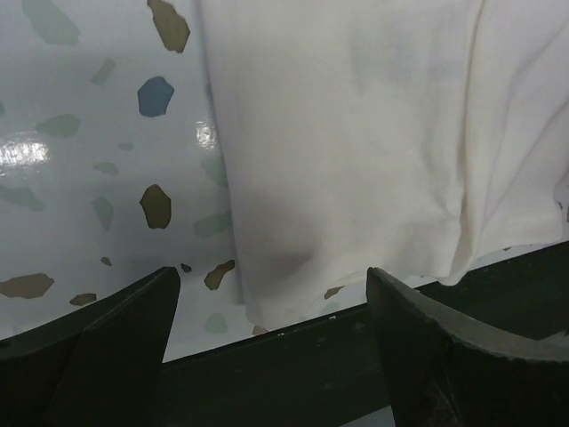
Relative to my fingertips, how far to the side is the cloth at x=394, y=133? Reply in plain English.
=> Measured left/right from the fingertips, the cloth at x=394, y=133 sits 6.3 cm right.
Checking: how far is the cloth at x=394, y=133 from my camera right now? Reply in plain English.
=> The distance between the lens and the cloth at x=394, y=133 is 17.9 cm.
